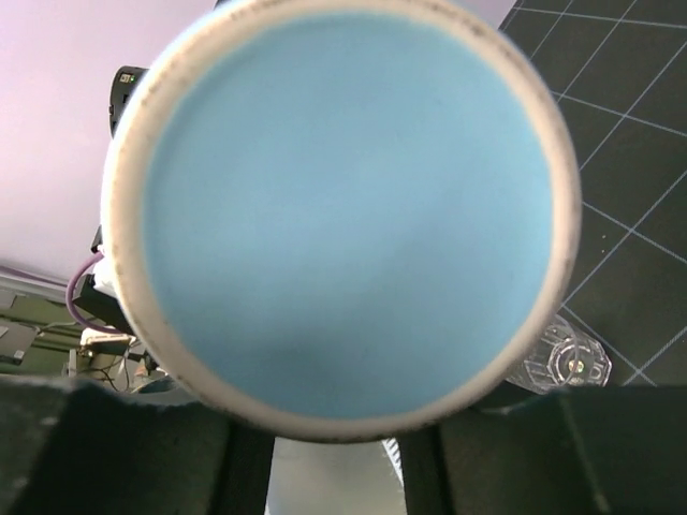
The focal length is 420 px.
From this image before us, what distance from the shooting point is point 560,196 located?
6.9cm

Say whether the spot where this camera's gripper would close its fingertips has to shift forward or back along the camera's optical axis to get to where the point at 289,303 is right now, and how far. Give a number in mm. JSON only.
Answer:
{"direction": "back", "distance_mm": 84}

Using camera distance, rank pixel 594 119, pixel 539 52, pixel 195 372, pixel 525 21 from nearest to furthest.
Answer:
pixel 195 372, pixel 594 119, pixel 539 52, pixel 525 21

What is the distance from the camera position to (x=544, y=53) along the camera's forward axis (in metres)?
0.63

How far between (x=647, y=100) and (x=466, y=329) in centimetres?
55.9

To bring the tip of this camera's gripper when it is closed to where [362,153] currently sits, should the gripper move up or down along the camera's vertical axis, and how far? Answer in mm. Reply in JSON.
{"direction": "up", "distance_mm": 34}

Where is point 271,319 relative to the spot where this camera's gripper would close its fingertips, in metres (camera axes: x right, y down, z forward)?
(-0.009, -0.008, -0.084)

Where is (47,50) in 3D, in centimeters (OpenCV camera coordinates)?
(-41.7, -28.9, 58.3)

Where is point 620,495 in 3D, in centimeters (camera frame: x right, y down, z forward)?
(2.0, 1.7, 2.9)

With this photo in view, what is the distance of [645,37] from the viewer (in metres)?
0.51

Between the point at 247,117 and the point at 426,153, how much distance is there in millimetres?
28

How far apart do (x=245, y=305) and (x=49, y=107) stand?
29.02 inches

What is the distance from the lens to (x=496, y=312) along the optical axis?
0.07 m

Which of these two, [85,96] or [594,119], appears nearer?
[594,119]

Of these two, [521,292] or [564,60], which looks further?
[564,60]

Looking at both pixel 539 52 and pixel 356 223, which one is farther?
pixel 539 52

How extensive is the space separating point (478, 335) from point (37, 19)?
736mm

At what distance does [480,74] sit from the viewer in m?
0.06

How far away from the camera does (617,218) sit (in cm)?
46.6

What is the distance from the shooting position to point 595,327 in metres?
0.45

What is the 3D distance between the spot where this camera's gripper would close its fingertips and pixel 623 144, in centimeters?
49.5

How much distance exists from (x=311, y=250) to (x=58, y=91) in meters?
0.73

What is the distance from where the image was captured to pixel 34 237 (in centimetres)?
71.6

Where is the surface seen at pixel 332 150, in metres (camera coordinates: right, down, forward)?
(-0.002, -0.016, 0.065)

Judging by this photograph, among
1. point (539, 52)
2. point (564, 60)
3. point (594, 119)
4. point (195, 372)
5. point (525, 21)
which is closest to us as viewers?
point (195, 372)

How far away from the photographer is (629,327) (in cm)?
42.2

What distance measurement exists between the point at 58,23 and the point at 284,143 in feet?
2.30
